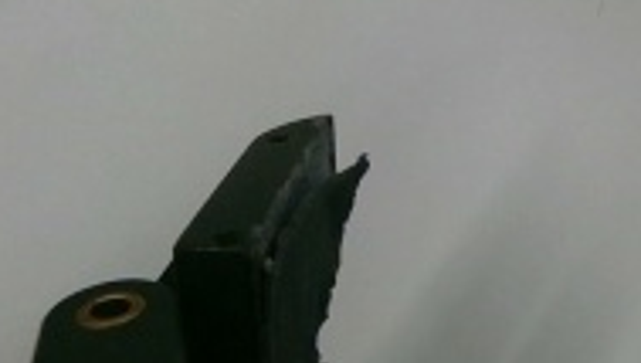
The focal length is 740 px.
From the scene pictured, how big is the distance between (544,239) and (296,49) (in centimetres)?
9.1

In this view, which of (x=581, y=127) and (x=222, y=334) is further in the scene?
(x=581, y=127)

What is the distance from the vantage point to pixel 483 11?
22.7 centimetres

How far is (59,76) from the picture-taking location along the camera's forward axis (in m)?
0.220

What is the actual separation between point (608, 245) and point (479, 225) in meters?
0.035

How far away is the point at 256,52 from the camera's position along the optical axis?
8.72 inches

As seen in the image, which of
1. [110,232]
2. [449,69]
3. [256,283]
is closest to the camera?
[256,283]

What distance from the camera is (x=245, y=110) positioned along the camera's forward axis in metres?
0.212

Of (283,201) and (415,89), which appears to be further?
(415,89)

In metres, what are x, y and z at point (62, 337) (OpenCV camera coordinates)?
(-0.022, 0.013, 0.070)

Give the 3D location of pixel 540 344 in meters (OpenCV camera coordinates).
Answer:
(0.053, 0.039, 0.174)

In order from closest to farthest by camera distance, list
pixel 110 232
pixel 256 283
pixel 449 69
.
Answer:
pixel 256 283
pixel 110 232
pixel 449 69

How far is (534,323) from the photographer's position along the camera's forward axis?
0.177 meters

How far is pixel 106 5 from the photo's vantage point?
233 mm

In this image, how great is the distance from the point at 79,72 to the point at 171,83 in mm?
25

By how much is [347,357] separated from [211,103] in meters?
0.081

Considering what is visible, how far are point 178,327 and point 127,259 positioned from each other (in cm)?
12.6

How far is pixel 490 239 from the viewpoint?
18.9cm

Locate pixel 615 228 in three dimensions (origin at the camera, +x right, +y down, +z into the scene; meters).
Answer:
(0.079, 0.013, 0.188)

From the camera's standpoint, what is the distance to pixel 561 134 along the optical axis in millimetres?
203

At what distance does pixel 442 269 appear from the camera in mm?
185

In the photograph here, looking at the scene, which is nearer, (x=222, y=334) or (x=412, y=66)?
(x=222, y=334)
